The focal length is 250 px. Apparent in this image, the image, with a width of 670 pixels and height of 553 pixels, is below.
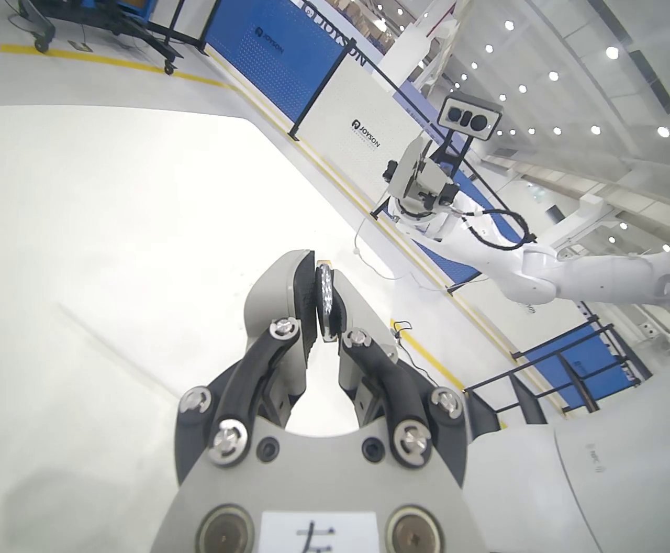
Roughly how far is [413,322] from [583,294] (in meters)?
1.95

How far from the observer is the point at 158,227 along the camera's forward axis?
284 mm

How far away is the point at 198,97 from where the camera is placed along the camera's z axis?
2.09 meters

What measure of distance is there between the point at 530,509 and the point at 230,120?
882mm

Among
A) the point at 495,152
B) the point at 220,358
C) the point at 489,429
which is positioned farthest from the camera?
the point at 495,152

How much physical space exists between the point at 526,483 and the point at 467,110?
0.51 meters

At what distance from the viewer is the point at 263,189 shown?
495mm

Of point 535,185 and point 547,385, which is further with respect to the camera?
point 535,185

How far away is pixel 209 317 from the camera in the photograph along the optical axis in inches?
10.52

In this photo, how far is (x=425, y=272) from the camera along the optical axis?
3478 mm

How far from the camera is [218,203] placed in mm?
380

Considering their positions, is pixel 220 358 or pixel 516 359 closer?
pixel 220 358

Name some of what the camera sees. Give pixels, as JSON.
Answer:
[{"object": "lock", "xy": [324, 300]}]

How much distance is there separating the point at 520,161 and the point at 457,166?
7.56 meters

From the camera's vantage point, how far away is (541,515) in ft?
0.96

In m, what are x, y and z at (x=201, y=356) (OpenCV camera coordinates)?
(-0.120, 0.078, 0.239)

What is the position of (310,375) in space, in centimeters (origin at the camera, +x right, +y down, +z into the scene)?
(-2.0, 12.7, 32.1)

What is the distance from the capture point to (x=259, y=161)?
1.794 ft
